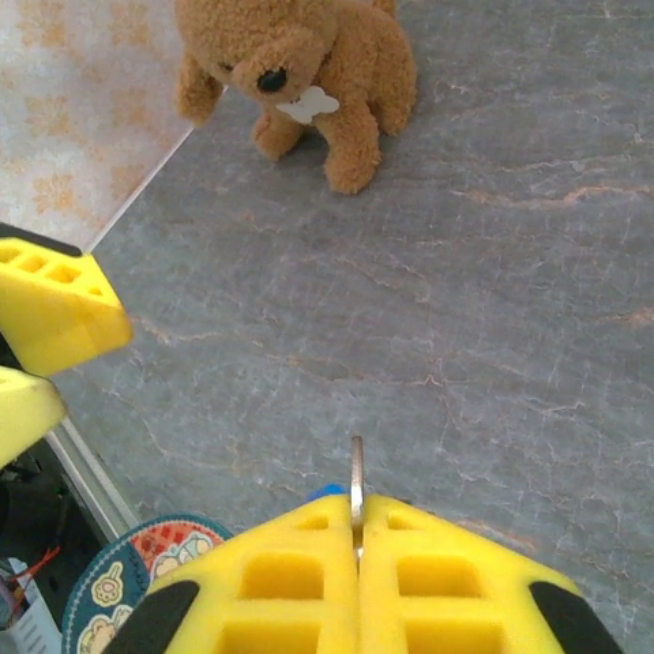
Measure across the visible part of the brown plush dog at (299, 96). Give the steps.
True size ≈ 21.3 cm
Opposite edges: (177, 96), (414, 96)
Apparent size = 414 - 177 = 237 px
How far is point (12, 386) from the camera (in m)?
0.14
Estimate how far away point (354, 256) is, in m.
0.47
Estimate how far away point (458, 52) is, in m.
0.52
